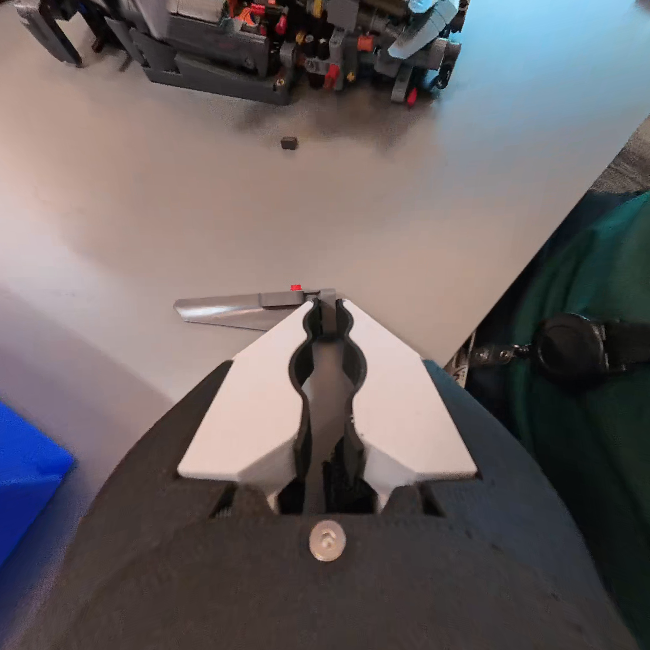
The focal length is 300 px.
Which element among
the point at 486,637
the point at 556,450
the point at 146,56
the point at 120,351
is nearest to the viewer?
the point at 486,637

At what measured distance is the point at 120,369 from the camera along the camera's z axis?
15.4cm

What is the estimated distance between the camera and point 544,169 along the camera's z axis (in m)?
0.173

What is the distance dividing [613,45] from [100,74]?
1.145 ft

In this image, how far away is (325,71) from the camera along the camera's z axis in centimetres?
19.0

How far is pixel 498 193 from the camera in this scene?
171 mm

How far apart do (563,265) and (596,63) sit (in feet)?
0.485

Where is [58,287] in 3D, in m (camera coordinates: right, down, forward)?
(-0.149, -0.020, 0.171)

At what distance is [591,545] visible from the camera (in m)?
0.112

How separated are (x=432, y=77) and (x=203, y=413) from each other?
24.0cm

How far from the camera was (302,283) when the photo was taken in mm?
162

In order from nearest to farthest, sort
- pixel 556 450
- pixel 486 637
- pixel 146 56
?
pixel 486 637 < pixel 556 450 < pixel 146 56

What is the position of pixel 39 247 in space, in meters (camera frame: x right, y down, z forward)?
(-0.167, -0.044, 0.179)

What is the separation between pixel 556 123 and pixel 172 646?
0.891ft

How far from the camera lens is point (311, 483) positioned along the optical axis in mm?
132

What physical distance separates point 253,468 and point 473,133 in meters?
0.219

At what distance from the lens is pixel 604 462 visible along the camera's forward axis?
11.3cm

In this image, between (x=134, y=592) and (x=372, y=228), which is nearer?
(x=134, y=592)

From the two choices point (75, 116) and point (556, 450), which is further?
point (75, 116)

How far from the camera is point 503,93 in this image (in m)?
0.193

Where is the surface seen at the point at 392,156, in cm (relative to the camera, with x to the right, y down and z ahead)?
(4.2, -10.1, 18.4)

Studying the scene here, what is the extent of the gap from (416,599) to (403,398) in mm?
44

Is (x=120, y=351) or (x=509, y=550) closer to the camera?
(x=509, y=550)
